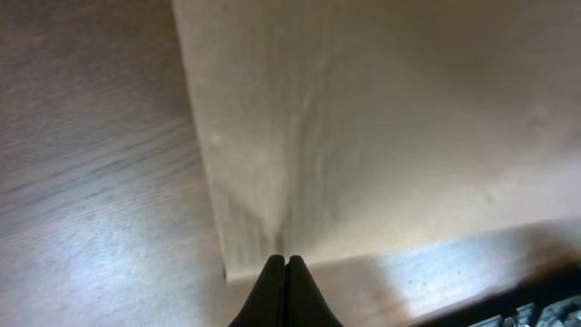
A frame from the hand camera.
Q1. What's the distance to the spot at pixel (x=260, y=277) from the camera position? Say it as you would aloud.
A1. Three inches.

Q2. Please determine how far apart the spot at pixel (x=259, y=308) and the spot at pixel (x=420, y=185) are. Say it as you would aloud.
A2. Eight inches.

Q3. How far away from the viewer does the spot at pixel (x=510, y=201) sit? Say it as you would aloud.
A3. Eleven inches.

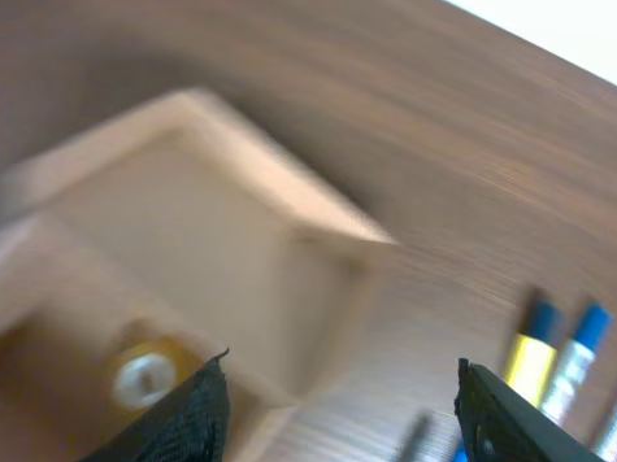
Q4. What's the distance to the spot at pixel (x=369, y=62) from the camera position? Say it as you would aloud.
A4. Fifteen inches.

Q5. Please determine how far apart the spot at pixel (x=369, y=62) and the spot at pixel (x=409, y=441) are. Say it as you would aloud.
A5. Thirteen inches.

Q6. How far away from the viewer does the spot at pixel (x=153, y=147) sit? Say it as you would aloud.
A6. Twelve inches.

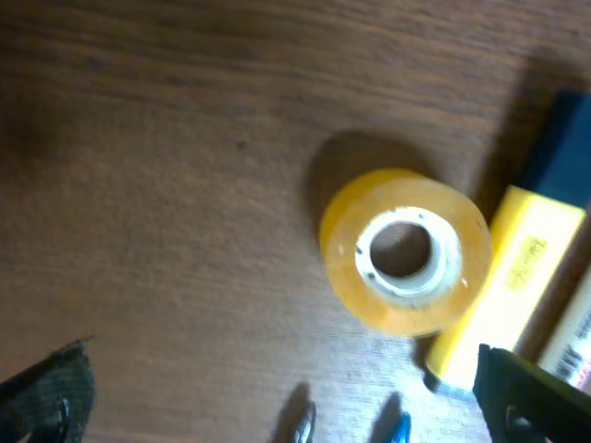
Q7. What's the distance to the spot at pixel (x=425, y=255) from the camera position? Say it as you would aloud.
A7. Six inches.

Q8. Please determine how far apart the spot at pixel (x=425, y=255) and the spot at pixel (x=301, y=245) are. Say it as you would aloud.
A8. Two inches.

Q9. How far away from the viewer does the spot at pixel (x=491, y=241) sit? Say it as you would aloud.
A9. Six inches.

